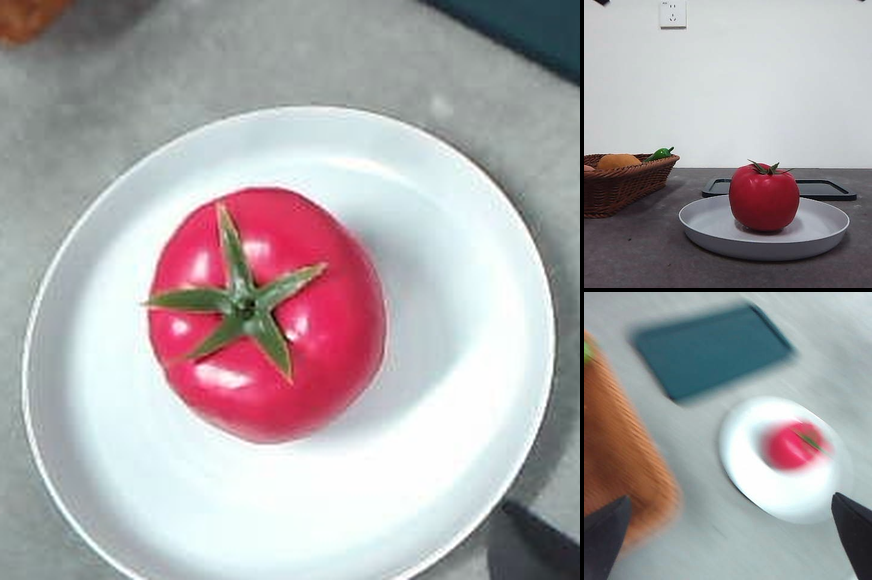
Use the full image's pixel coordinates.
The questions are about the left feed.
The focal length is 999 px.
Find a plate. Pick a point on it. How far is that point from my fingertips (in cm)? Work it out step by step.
Where the fingertips would meet: pixel (230, 537), depth ≈ 12.3 cm
Plate: pixel (427, 459), depth ≈ 32.6 cm
Ahead = object depth - fingertip depth = 32.6 - 12.3 = 20.3 cm
Right of the fingertips ≈ 6.6 cm
Down from the fingertips ≈ 2.3 cm
Distance = sqrt(ahead^2 + right^2 + down^2) = sqrt(20.3^2 + 6.6^2 + 2.3^2) = 21.5 cm
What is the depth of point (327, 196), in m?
0.374
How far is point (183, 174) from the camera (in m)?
0.389
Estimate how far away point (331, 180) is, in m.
0.375
